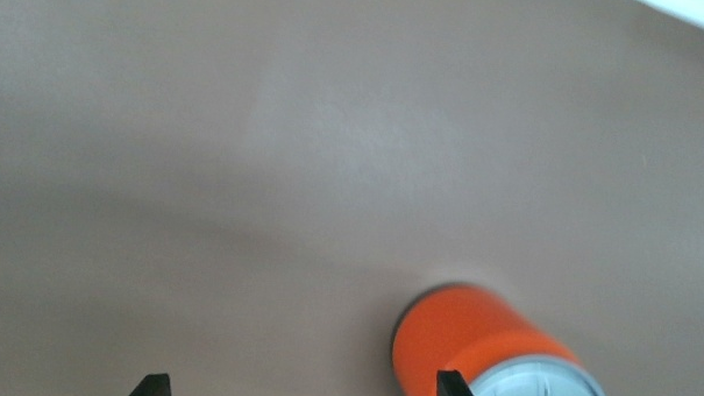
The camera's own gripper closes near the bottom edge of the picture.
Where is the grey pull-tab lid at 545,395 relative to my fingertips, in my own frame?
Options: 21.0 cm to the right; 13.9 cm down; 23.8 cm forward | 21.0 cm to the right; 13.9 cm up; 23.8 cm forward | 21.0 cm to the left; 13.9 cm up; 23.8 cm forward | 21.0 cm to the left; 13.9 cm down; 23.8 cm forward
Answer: 21.0 cm to the right; 13.9 cm down; 23.8 cm forward
